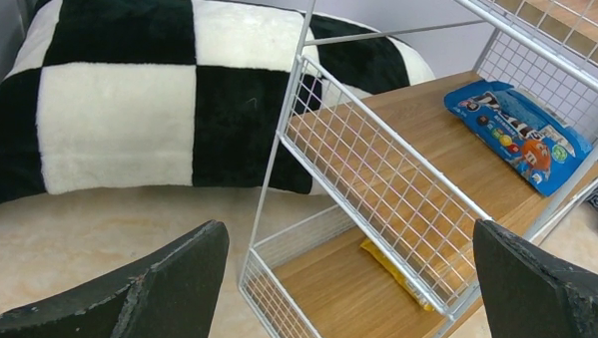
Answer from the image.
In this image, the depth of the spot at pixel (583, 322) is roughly 2.8 in.
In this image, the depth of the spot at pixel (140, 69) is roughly 19.3 in.
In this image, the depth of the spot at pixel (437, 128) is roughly 15.7 in.
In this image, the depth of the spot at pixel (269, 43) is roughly 21.6 in.
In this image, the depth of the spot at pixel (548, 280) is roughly 3.4 in.
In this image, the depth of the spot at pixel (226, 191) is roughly 24.6 in.
